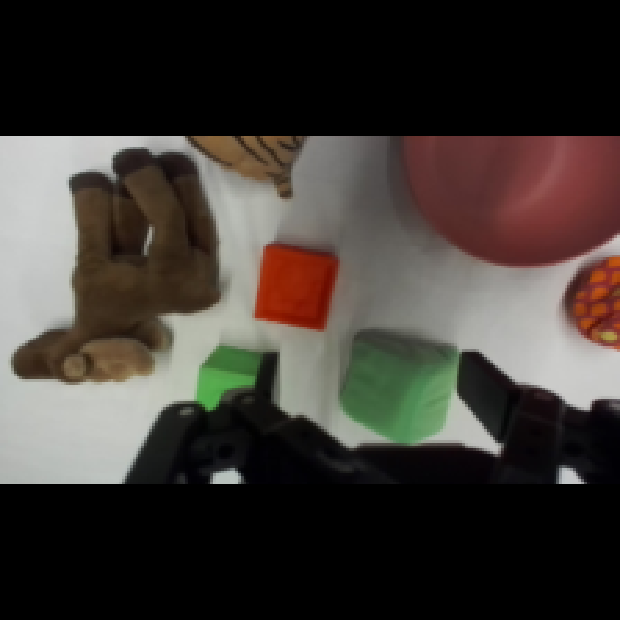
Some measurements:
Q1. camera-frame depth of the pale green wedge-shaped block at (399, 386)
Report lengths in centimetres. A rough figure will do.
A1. It's roughly 28 centimetres from the lens.

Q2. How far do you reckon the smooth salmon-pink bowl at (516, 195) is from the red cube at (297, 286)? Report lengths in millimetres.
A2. Roughly 195 millimetres in a straight line.

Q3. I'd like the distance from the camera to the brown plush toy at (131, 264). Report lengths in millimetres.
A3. I'd estimate 256 millimetres.

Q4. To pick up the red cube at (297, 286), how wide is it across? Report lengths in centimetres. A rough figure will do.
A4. Something like 5 centimetres.

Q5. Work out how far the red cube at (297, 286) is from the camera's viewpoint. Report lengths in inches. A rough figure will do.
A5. Roughly 10 inches.

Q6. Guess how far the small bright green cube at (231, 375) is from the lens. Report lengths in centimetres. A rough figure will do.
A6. About 27 centimetres.

